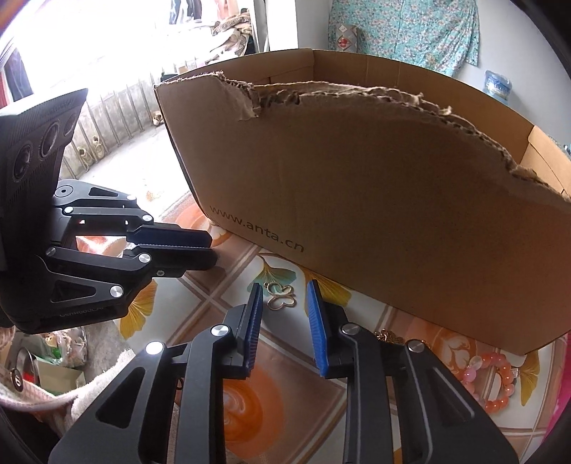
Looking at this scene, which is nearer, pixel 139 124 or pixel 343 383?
pixel 343 383

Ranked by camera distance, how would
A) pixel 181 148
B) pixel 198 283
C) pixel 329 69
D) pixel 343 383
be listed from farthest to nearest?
pixel 329 69 → pixel 198 283 → pixel 181 148 → pixel 343 383

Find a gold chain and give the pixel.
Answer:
(387, 336)

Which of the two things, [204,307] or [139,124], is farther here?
[139,124]

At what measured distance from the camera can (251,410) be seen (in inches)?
3.46

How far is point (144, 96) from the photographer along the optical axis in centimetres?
161.8

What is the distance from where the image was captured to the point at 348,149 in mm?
64

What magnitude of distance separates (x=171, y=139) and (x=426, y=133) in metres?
0.137

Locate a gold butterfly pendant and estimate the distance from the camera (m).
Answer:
[280,295], 0.131 m

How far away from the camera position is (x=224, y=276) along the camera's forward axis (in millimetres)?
143

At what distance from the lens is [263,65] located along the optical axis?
0.151 m

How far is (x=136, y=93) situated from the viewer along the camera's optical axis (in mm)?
1524

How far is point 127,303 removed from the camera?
0.292 ft

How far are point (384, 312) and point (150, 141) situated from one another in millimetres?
2075

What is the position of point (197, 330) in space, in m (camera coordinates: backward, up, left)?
(-0.119, -0.058, 0.053)

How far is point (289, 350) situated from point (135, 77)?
8.508 ft

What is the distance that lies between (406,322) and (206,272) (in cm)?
13.6

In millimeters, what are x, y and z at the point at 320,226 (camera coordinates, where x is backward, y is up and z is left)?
(-102, 4, -18)

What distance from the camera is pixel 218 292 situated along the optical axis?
0.443ft
